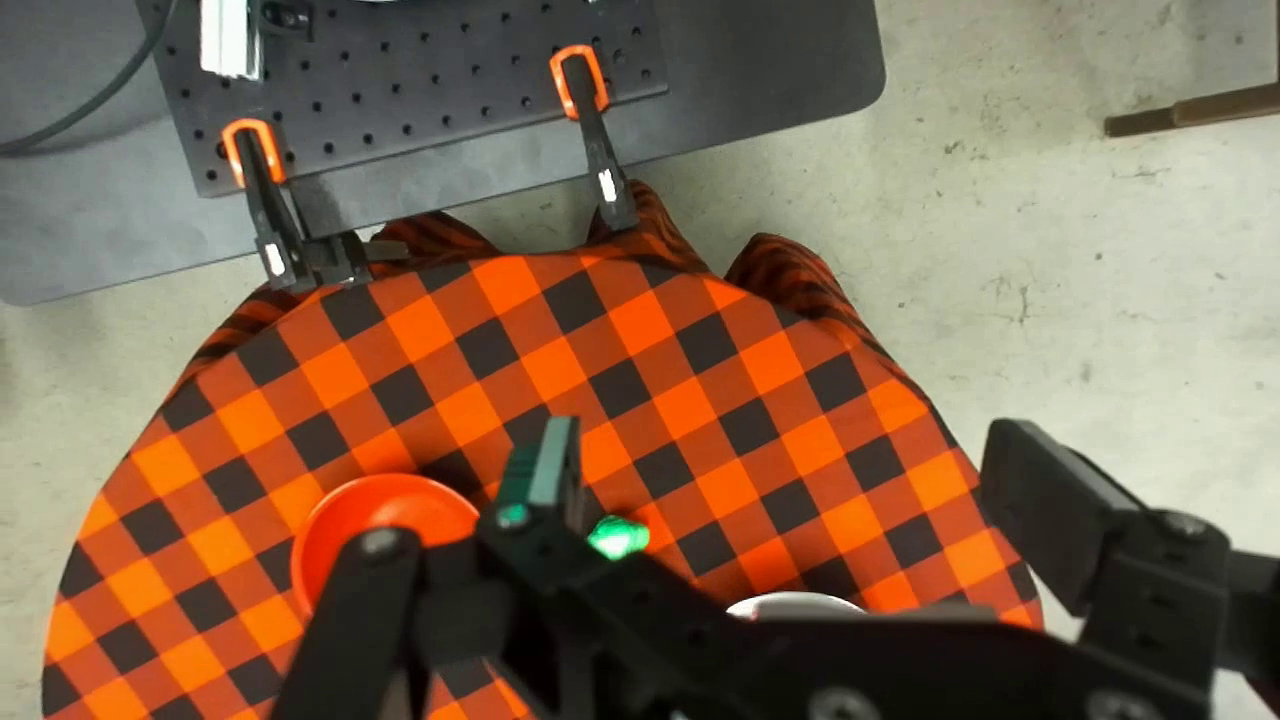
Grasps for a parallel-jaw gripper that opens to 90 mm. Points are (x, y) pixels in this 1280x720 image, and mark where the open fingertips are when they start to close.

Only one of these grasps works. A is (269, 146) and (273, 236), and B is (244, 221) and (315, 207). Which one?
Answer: B

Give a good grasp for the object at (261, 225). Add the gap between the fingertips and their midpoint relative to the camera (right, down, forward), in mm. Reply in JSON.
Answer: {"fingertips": [[214, 191], [341, 241]], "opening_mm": 80, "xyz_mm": [-229, -92, 464]}

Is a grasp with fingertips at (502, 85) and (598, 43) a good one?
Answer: No

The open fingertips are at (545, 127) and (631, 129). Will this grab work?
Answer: Yes

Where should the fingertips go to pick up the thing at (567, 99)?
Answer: [[568, 149], [626, 134]]

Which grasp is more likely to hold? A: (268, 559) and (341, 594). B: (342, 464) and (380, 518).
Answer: B

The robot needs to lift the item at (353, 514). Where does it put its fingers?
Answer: [[334, 464], [379, 523]]

